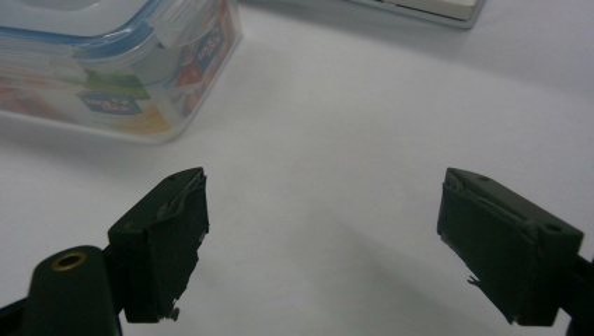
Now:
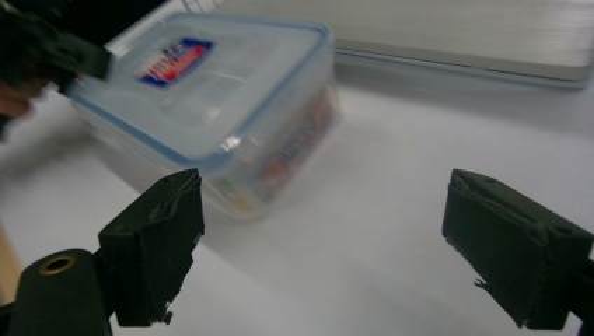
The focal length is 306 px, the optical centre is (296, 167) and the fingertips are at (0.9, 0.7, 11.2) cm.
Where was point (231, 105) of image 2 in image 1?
out of view
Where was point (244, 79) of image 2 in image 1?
out of view
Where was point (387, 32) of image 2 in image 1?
out of view
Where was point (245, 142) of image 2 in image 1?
[161, 17]
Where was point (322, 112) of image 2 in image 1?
[227, 21]
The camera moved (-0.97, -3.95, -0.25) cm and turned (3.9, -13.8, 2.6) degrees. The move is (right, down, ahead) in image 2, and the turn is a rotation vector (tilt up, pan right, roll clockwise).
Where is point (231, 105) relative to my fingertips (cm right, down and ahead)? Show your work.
Same point in image 1: out of view, so can't triangulate
Estimated depth ≈ 16.6 cm
Right of the camera = (x - centre x) · depth / focal length = (231 - 296) · 16.6 / 306 = -3.5 cm
Down from the camera = (y - centre y) · depth / focal length = (105 - 167) · 16.6 / 306 = -3.4 cm
From the fingertips = (right, down, depth) - fingertips = (-3.5, -3.4, 16.6) - (0.9, 0.7, 11.2) = (-4.4, -4.1, 5.4) cm
Is that point where the fingertips would close? no
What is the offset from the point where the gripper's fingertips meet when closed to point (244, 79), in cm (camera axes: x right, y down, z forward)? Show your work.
Same point in image 1: out of view, so can't triangulate
Estimated depth ≈ 17.6 cm
Right of the camera = (x - centre x) · depth / focal length = (244 - 296) · 17.6 / 306 = -3.0 cm
Down from the camera = (y - centre y) · depth / focal length = (79 - 167) · 17.6 / 306 = -5.1 cm
From the fingertips = (right, down, depth) - fingertips = (-3.0, -5.1, 17.6) - (0.9, 0.7, 11.2) = (-3.9, -5.8, 6.4) cm
Is that point where the fingertips would close? no
